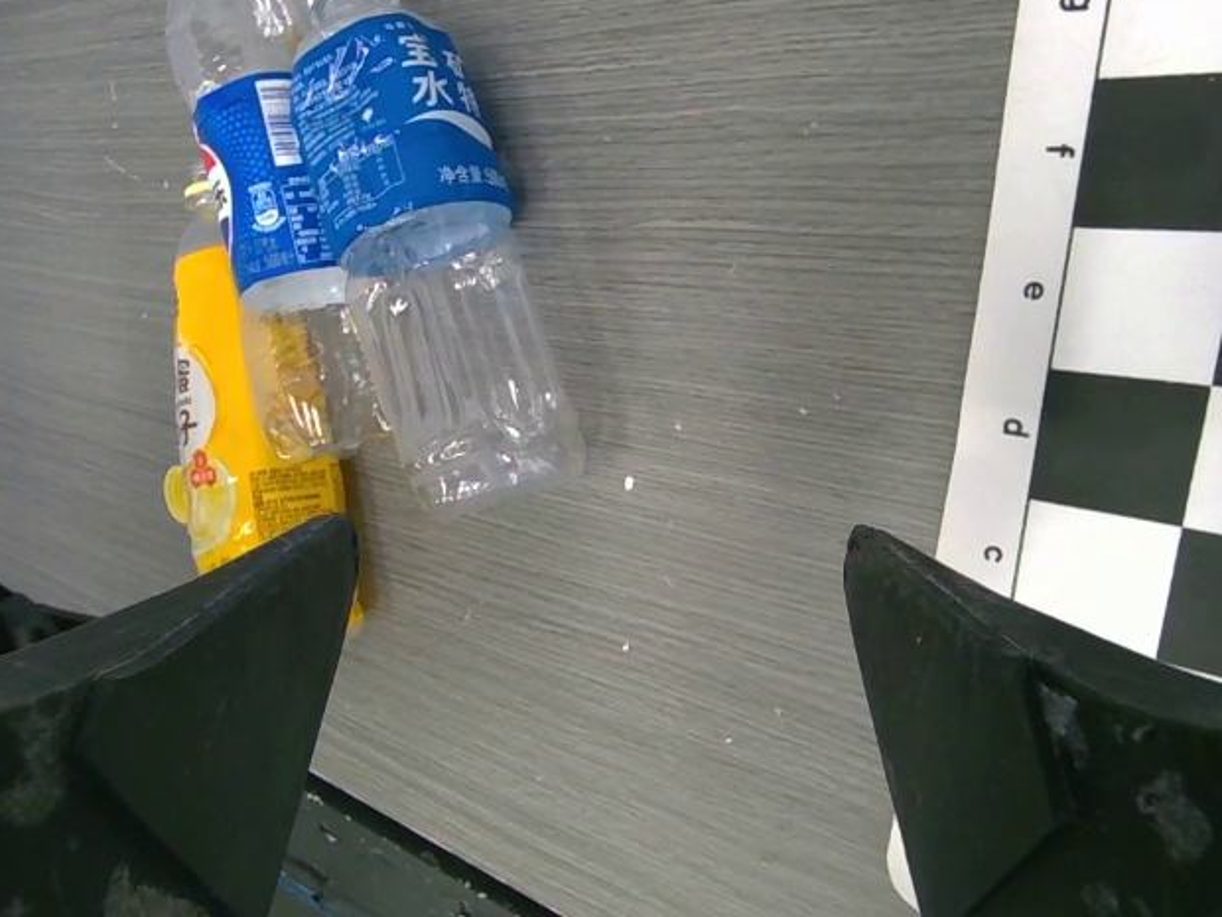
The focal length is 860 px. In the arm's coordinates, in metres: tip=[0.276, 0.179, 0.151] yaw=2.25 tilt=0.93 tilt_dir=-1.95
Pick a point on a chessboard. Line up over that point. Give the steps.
Chessboard: at (1195, 503)
Spot straight below the gripper: (847, 463)
Error right in the picture ≈ 0.090 m
Error up in the picture ≈ -0.003 m
Picture right, in the arm's axes = (cos(yaw), sin(yaw)) = (cos(2.25), sin(2.25)) = (-0.628, 0.778)
Picture up, in the arm's axes = (-sin(yaw), cos(yaw)) = (-0.778, -0.628)
Move = error right * picture right + error up * picture up = 0.090 * (-0.628, 0.778) + (-0.003) * (-0.778, -0.628) = (-0.054, 0.072) m
Target = tip + move = (0.276, 0.179) + (-0.054, 0.072) = (0.222, 0.251) m
Length of the move = sqrt((-0.054)^2 + 0.072^2) = 0.090 m
Already lined up (within 0.02 m)? 0.090 >= 0.02, so no
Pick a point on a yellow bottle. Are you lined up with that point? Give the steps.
Yellow bottle: at (243, 492)
Spot straight below the gripper: (847, 463)
Error right in the picture ≈ -0.226 m
Error up in the picture ≈ -0.022 m
Picture right, in the arm's axes = (cos(yaw), sin(yaw)) = (cos(2.25), sin(2.25)) = (-0.628, 0.778)
Picture up, in the arm's axes = (-sin(yaw), cos(yaw)) = (-0.778, -0.628)
Move = error right * picture right + error up * picture up = -0.226 * (-0.628, 0.778) + (-0.022) * (-0.778, -0.628) = (0.159, -0.162) m
Target = tip + move = (0.276, 0.179) + (0.159, -0.162) = (0.435, 0.017) m
Length of the move = sqrt(0.159^2 + (-0.162)^2) = 0.227 m
Lined up (within 0.02 m)? 0.227 >= 0.02, so no
